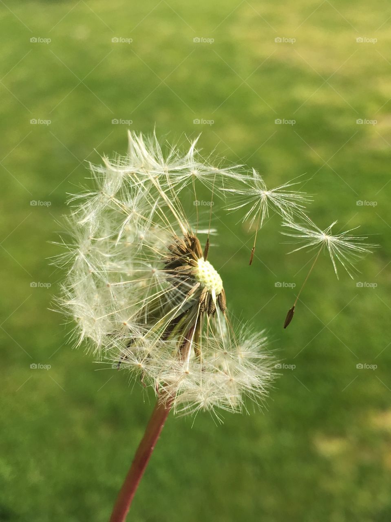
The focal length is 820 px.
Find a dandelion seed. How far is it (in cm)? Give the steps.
Pixel: (329, 242)
Opposite edges: (290, 253), (366, 237)
Size in pixels = sqrt((366 - 290)**2 + (253 - 237)**2) = 78 px
Actual size ~ 1.2 cm
Distance = focal length * actual size / size in pixels = 820 * 1.2 / 78 = 12.6 cm
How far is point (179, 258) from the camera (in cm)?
11.7
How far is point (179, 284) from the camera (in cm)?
11.6
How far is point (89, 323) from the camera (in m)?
0.125
